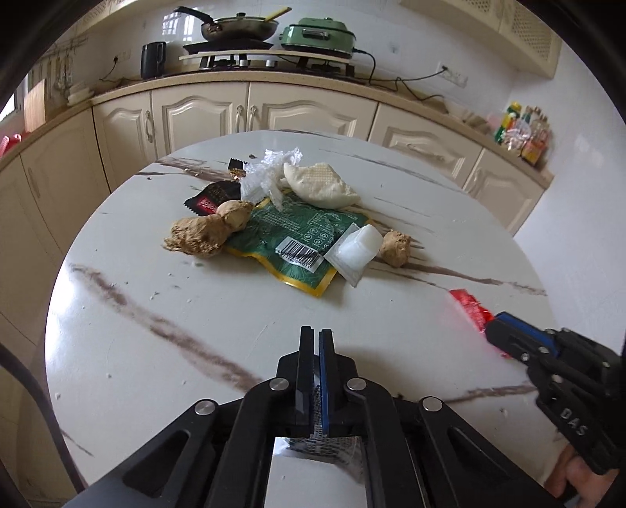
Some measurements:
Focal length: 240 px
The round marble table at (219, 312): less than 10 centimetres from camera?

No

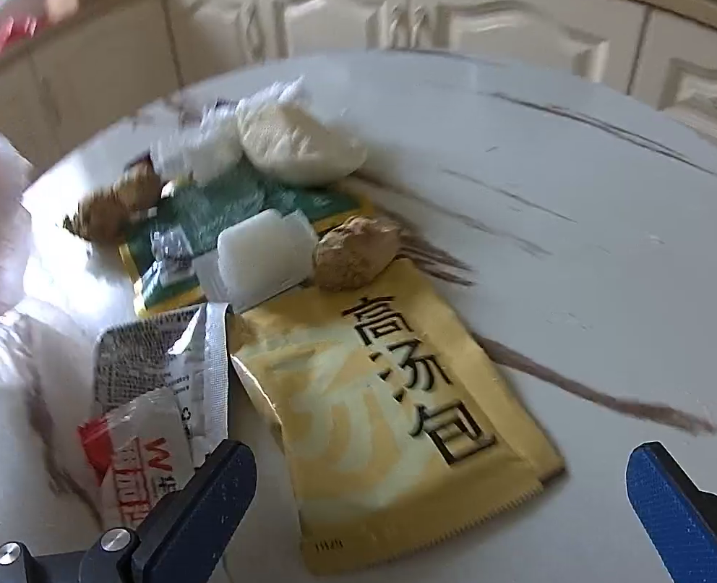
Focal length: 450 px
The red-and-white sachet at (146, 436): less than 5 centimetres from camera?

No

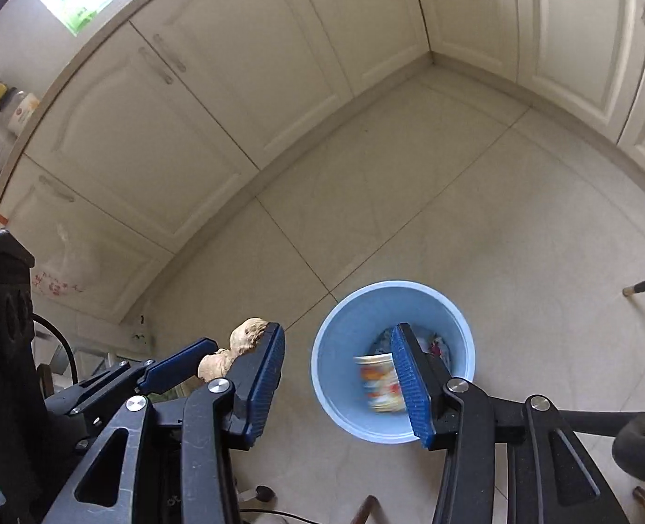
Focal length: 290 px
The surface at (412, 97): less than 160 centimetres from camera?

Yes

